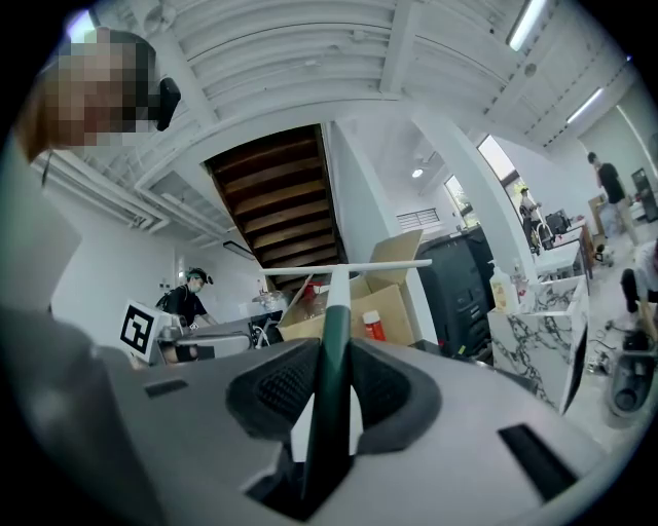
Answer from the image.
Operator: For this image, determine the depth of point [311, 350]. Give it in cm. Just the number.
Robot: 9.3
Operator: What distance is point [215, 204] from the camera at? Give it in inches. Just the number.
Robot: 66.4
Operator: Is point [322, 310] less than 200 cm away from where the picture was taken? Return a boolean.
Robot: true
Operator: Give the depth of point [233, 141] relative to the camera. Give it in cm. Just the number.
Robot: 104.7
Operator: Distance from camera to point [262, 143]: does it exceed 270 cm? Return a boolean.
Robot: false
